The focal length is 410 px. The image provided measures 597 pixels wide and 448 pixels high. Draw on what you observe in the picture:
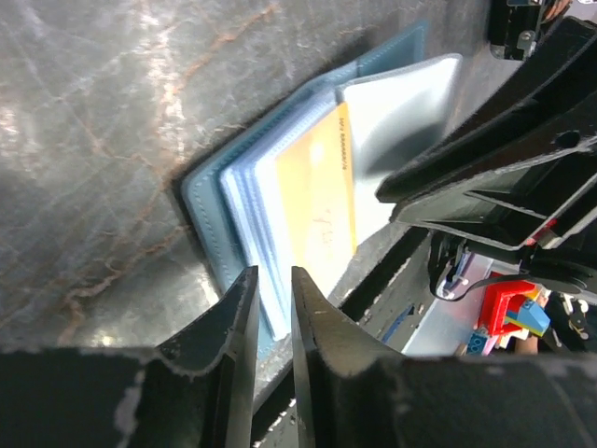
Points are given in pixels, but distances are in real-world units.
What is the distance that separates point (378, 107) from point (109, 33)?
4.84 inches

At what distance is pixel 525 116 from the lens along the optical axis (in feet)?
0.65

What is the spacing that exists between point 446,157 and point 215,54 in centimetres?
12.5

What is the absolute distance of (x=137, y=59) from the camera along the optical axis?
0.342ft

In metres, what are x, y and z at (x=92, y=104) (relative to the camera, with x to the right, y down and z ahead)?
(-0.051, -0.030, 0.098)

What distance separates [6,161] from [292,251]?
103 mm

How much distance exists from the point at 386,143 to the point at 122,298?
0.14 meters

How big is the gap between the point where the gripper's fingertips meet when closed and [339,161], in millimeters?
60

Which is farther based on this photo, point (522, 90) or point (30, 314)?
point (522, 90)

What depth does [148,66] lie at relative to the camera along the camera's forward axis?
0.353 feet

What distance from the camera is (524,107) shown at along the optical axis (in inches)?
7.69

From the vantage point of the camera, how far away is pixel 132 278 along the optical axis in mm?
123

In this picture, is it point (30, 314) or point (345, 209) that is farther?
point (345, 209)

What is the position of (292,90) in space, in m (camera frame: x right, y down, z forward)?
(-0.003, -0.053, 0.161)

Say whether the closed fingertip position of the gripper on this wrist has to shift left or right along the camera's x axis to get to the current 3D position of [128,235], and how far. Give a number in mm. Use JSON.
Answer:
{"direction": "left", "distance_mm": 41}

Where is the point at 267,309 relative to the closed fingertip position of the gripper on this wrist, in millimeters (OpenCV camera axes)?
(-5, 18, 25)

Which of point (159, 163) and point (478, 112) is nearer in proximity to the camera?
point (159, 163)

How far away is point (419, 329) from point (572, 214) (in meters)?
0.27

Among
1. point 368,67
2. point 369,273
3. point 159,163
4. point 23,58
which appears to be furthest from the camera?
point 369,273

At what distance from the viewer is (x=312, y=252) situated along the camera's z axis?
7.00 inches

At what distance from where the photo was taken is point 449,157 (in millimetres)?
200

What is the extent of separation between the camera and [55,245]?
0.10m

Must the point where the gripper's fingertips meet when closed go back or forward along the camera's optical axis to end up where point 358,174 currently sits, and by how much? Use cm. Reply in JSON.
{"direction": "forward", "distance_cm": 5.2}

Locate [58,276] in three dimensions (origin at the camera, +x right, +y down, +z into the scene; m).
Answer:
(-0.063, 0.014, 0.103)

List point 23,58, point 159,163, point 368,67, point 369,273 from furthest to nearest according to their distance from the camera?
point 369,273 > point 368,67 > point 159,163 > point 23,58

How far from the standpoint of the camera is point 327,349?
7.5 centimetres

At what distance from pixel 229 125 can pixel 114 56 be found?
46mm
